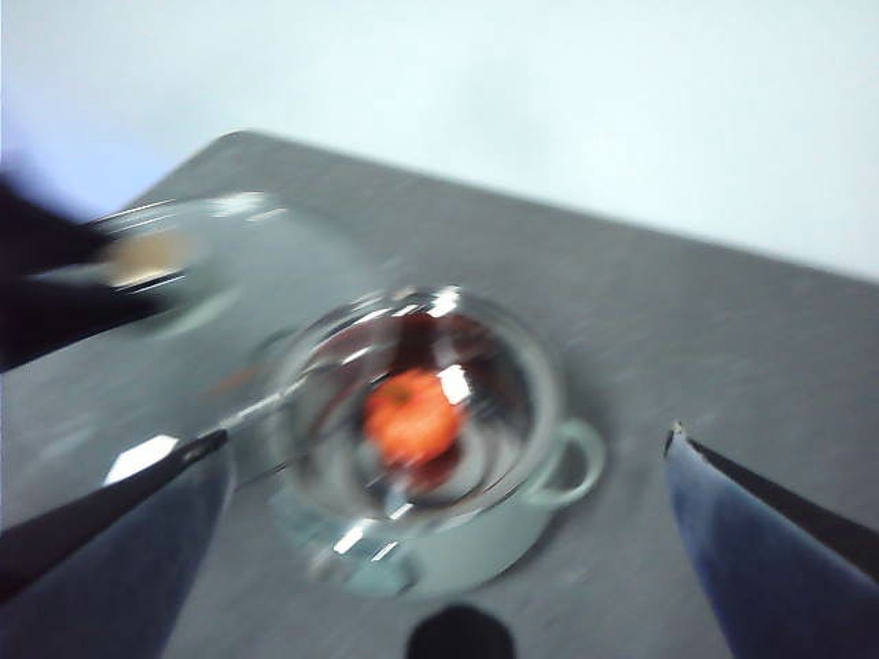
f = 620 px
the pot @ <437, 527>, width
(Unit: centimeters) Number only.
24.1
